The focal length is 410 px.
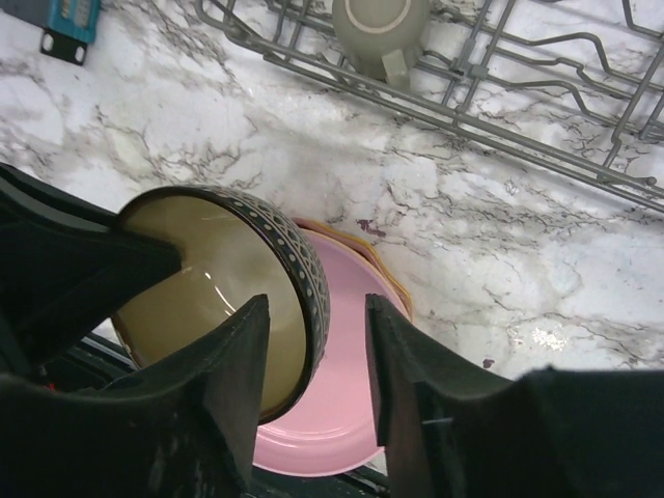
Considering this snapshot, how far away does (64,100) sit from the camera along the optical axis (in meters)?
0.376

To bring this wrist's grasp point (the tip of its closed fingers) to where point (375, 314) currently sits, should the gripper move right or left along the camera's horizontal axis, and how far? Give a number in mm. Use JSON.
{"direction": "right", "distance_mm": 18}

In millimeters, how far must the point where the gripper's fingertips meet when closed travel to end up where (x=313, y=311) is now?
4

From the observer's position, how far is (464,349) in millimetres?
333

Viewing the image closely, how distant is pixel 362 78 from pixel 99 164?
0.266 metres

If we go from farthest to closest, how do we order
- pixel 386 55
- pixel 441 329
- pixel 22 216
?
1. pixel 441 329
2. pixel 386 55
3. pixel 22 216

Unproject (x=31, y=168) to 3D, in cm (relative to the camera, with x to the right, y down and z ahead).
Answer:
(-30.1, -8.3, 39.8)

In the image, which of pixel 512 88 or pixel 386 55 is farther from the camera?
pixel 512 88

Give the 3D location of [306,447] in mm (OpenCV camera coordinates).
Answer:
(-23, 157, 324)

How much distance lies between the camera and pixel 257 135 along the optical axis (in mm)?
340

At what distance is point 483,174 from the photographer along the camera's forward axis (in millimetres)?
306

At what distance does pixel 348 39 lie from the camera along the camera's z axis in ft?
0.843

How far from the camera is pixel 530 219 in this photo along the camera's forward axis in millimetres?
304

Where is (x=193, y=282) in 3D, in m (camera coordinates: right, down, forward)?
(-0.074, 0.016, 0.213)

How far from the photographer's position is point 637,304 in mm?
298

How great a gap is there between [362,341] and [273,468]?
129 mm

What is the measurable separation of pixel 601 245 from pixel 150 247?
0.989 ft

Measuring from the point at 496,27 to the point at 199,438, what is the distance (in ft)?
1.042

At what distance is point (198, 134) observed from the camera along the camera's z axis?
352 mm

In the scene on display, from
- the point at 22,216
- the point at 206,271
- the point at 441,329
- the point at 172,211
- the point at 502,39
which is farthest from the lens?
the point at 441,329

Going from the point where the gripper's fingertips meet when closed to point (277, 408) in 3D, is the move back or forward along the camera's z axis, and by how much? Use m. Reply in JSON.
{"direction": "forward", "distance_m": 0.023}

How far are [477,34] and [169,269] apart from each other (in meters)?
0.262

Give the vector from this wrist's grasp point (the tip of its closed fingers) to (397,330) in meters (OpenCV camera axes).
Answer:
(0.022, 0.001, -0.042)

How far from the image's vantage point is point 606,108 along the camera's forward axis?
0.917 ft

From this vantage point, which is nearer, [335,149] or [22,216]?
[22,216]

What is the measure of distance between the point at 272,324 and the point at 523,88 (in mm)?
241

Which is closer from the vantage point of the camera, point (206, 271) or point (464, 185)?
point (206, 271)
